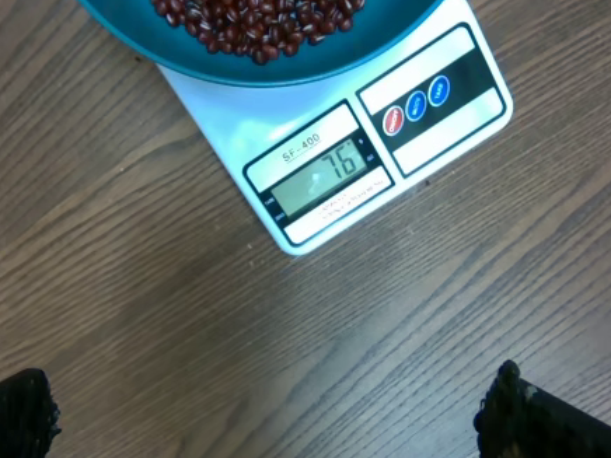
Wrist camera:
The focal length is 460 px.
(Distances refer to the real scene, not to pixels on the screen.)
Query: need distance the point at column 362, row 199 to the point at column 607, row 74
No need to be exact.
Result: 6 in
Query: What's the distance to the point at column 241, row 174 from the camera position? No need to be exact.
Result: 10 in
Query: Camera-to-point at column 607, row 74 range? No need to be exact.
Result: 11 in
Query: Please report the distance between the lens and the point at column 161, row 168. No need to be exact.
Result: 10 in
Query: distance from camera to the point at column 338, row 348? No need to be exact.
Result: 11 in
Query: How far is the point at column 379, row 129 from me, looking through this camera? No need to be exact.
Result: 10 in
Query: Compute the norm of the vector from the point at column 161, row 168 to the point at column 590, row 49. No need to be exact.
Result: 10 in
